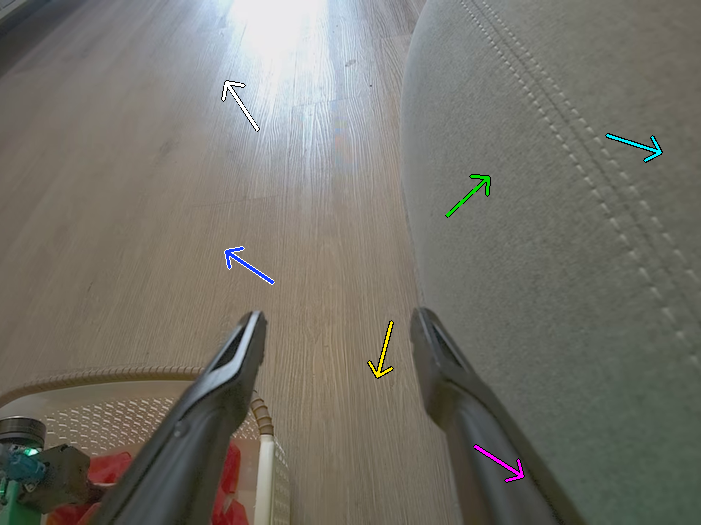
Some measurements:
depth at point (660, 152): 12.1 centimetres
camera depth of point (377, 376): 43.1 centimetres
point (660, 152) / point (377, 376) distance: 36.1 centimetres
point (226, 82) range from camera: 94.1 centimetres
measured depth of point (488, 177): 19.2 centimetres
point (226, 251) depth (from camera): 57.5 centimetres
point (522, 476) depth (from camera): 6.2 centimetres
